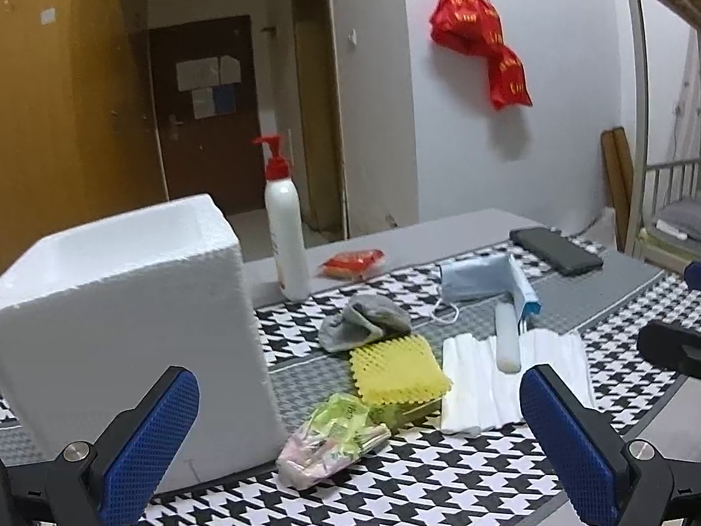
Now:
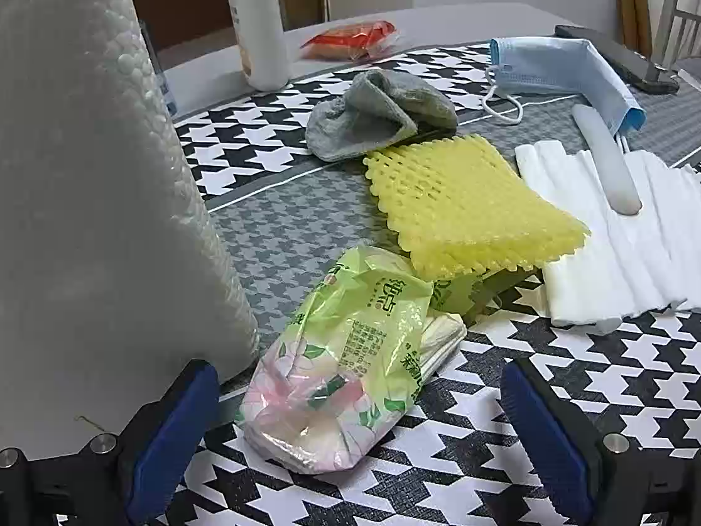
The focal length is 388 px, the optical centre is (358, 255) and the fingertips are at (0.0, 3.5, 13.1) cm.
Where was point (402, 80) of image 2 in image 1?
[377, 302]
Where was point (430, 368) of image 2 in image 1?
[368, 445]
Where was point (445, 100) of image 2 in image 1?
[403, 314]
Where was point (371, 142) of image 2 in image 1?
[354, 341]
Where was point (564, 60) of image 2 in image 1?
[491, 273]
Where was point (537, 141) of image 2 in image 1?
[459, 335]
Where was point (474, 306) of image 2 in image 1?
[397, 423]
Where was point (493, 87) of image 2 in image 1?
[440, 298]
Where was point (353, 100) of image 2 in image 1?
[345, 317]
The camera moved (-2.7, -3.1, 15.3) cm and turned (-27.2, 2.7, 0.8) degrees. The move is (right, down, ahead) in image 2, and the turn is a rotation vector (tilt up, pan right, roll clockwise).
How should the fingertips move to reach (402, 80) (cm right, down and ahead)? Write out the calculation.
Match in image 1: (377, 302)
Lens distortion: too large to triangulate
Depth: about 21.9 cm
Right of the camera: about 2.7 cm
Down from the camera: about -10.7 cm
From the fingertips = (right, down, depth) - fingertips = (2.7, -10.7, 21.9) - (0.0, 3.5, 13.1) = (2.7, -14.2, 8.8) cm
Between the fingers? no
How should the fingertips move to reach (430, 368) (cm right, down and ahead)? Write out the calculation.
Match in image 1: (368, 445)
Lens distortion: too large to triangulate
Depth: about 11.6 cm
Right of the camera: about 2.3 cm
Down from the camera: about 3.5 cm
From the fingertips = (right, down, depth) - fingertips = (2.3, 3.5, 11.6) - (0.0, 3.5, 13.1) = (2.3, 0.0, -1.5) cm
Between the fingers? maybe
